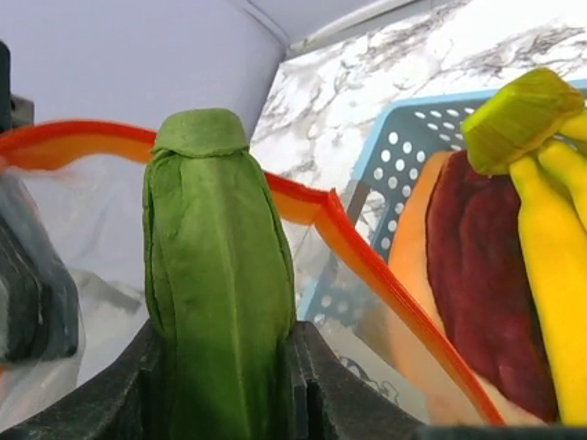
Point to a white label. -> I can't spot any white label.
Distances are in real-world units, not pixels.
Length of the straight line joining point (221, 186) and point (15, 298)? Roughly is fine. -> 2 inches
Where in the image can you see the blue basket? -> (401, 156)
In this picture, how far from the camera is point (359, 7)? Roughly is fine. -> 27 inches
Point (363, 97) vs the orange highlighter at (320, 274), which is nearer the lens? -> I can't tell, because I don't see any orange highlighter.
